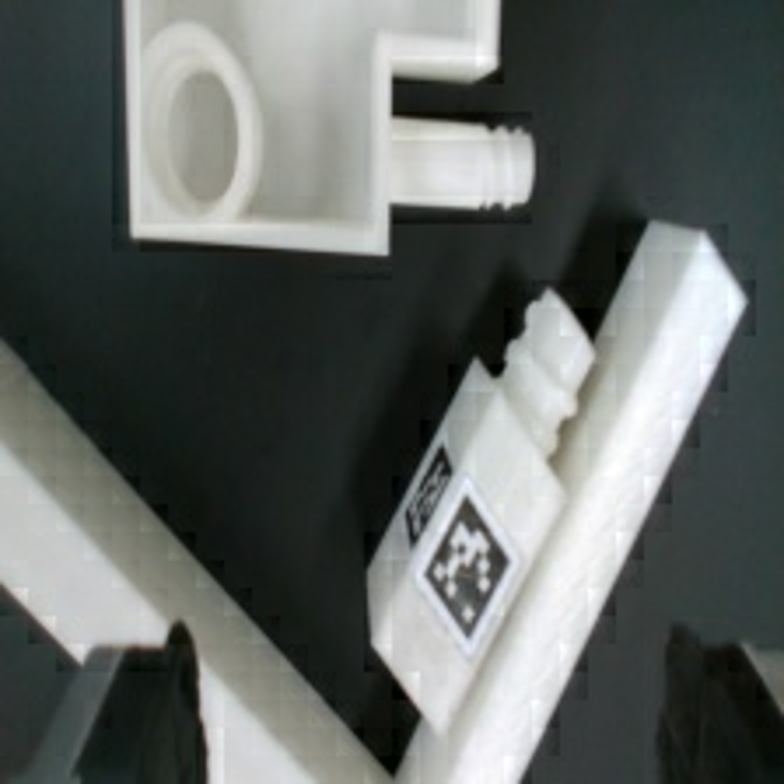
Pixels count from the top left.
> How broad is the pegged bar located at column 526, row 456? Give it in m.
0.046 meters
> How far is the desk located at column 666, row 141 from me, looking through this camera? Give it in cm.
19.7 centimeters
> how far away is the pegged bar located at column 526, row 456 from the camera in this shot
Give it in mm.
172 millimeters
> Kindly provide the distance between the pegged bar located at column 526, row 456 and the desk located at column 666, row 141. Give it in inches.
3.4 inches
